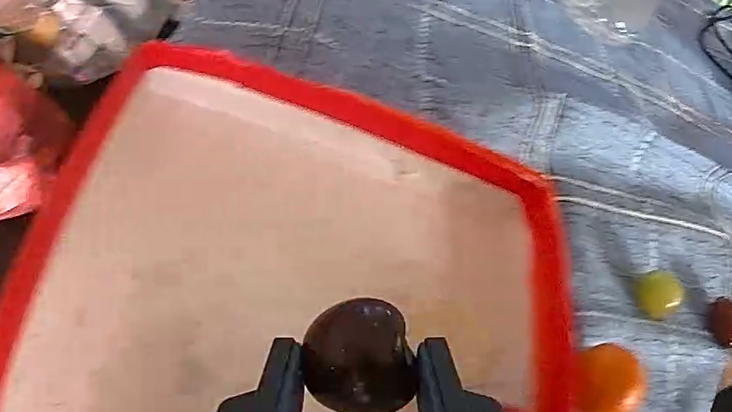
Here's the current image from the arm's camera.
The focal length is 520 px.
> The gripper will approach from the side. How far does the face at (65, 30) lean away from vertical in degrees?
40°
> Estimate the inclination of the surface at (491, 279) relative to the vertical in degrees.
89°
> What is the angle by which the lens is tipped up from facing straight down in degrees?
36°
